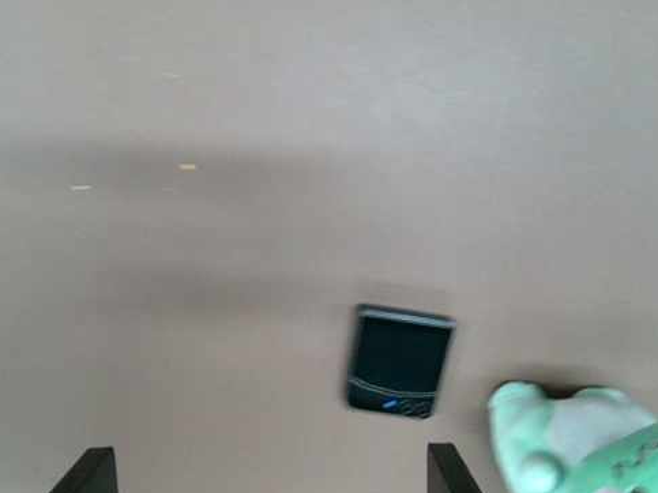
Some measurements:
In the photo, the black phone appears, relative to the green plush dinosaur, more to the left.
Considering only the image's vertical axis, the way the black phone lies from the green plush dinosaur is up.
